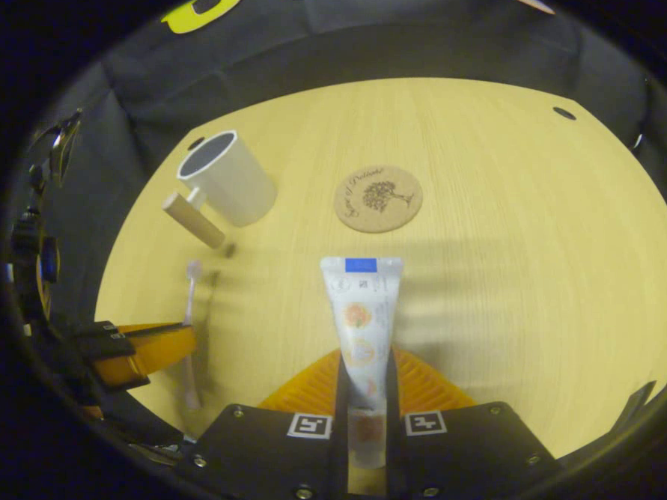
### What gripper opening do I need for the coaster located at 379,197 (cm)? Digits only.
9.4

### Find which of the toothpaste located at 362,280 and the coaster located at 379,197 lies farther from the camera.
coaster

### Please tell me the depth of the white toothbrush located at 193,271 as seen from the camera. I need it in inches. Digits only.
7.8

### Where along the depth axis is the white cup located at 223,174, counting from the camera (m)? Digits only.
0.187

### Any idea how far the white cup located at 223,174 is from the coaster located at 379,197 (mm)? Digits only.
162

